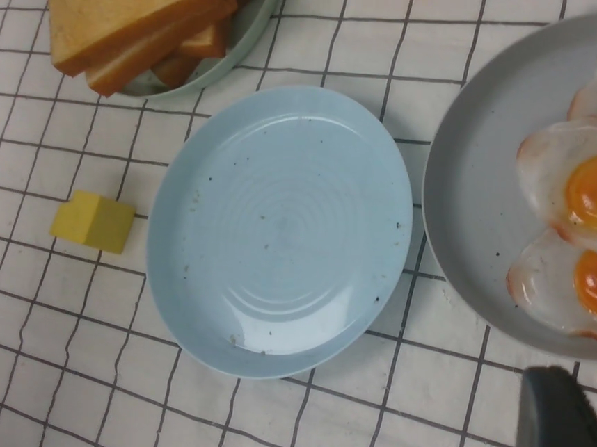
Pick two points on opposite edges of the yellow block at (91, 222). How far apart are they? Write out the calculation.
Physical size ≈ 3.5 cm
Edges: (84, 244), (101, 196)
Apparent size = √((101 - 84)² + (244 - 196)²) = 51 px
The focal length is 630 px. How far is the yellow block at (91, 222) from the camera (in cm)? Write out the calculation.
Distance from the camera = focal length × physical size / apparent size = 630 × 3.5 / 51 = 43.2 cm
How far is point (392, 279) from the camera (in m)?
0.374
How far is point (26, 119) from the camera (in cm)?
54.6
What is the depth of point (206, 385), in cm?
41.2
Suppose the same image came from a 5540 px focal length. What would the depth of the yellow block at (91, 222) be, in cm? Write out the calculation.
Distance from the camera = focal length × physical size / apparent size = 5540 × 3.5 / 51 = 380.2 cm
